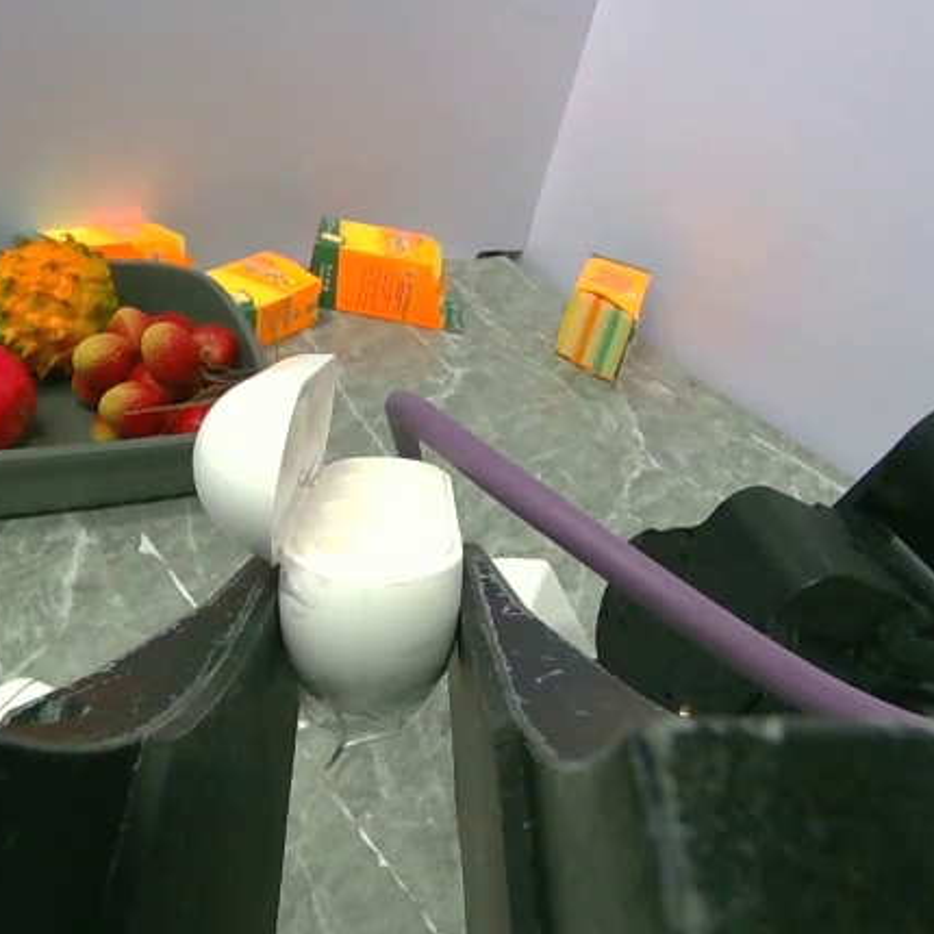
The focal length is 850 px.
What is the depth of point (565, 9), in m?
0.906
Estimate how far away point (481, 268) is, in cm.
101.4
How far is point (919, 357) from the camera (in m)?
0.760
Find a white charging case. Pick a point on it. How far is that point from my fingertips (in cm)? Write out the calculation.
Where the fingertips would meet: at (382, 556), depth ~ 14.9 cm
White charging case: at (363, 537), depth ~ 11.1 cm
Forward = object depth - fingertip depth = 11.1 - 14.9 = -3.8 cm
Right of the fingertips ~ -0.1 cm
Down from the fingertips ~ -0.7 cm
Distance = sqrt(forward**2 + right**2 + down**2) = sqrt((-3.8)**2 + (-0.1)**2 + (-0.7)**2) = 3.9 cm
